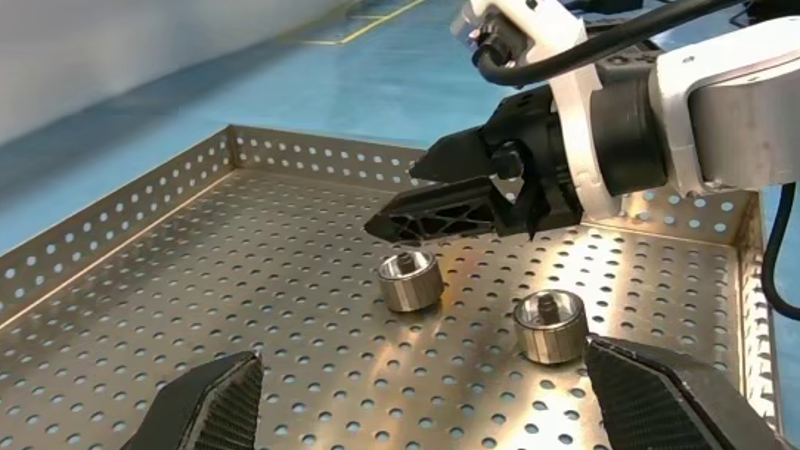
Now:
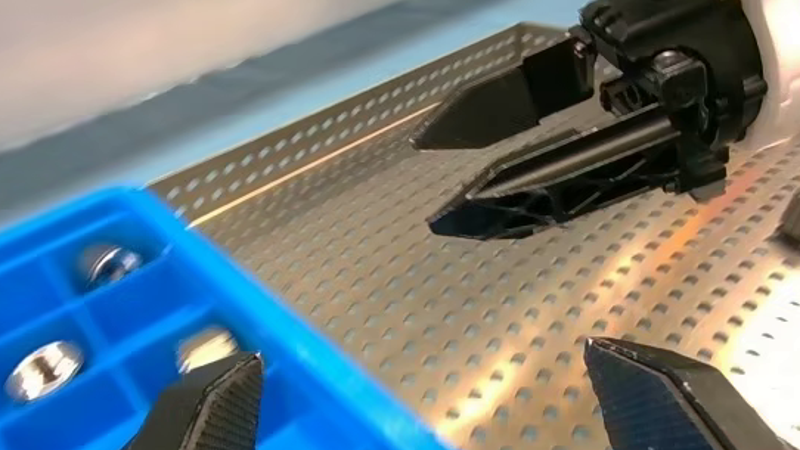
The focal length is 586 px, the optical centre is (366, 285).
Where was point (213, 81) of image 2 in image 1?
out of view
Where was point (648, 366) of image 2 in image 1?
on the gripper
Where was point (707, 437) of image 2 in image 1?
on the gripper
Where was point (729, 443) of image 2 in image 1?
on the gripper
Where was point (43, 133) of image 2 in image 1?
out of view
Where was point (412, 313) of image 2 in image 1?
out of view
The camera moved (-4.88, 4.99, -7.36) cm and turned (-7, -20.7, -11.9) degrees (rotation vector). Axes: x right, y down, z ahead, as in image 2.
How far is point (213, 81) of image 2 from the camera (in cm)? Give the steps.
In image 1: out of view, so can't triangulate
Estimated depth ≈ 64.3 cm
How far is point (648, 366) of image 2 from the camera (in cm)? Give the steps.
In image 1: it moves with the camera, so can't triangulate
Estimated depth ≈ 8.6 cm
